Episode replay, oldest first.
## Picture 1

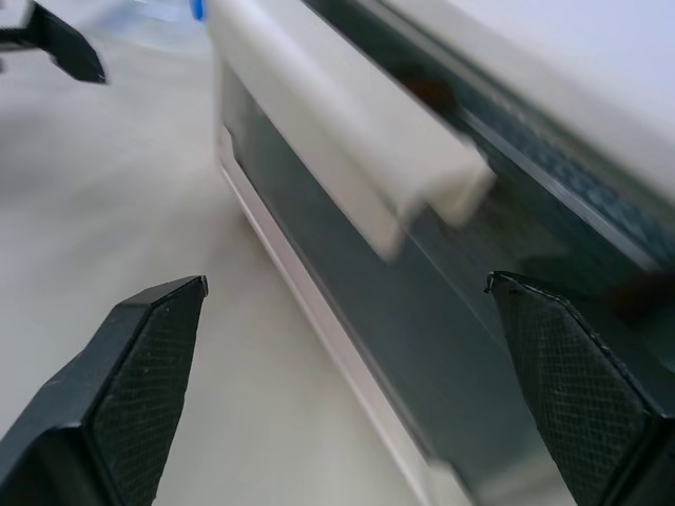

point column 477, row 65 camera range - 10.0 cm
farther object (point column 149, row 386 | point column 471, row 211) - point column 471, row 211
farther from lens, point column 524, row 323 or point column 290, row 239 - point column 290, row 239
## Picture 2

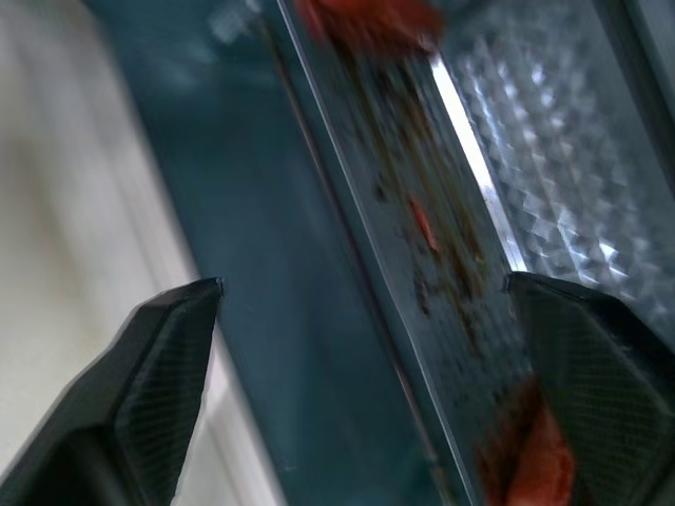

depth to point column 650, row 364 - 6.2 cm
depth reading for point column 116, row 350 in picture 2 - 6.7 cm
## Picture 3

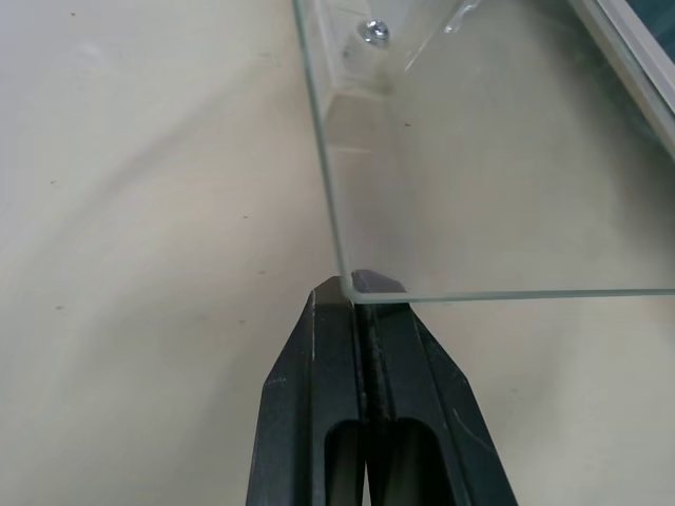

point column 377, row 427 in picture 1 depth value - 21.4 cm
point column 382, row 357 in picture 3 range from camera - 6.6 cm
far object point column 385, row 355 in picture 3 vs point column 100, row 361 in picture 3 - point column 100, row 361 in picture 3
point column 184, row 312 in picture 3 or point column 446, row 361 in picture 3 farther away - point column 184, row 312 in picture 3
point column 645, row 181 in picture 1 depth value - 7.8 cm
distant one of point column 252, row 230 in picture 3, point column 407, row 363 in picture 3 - point column 252, row 230 in picture 3
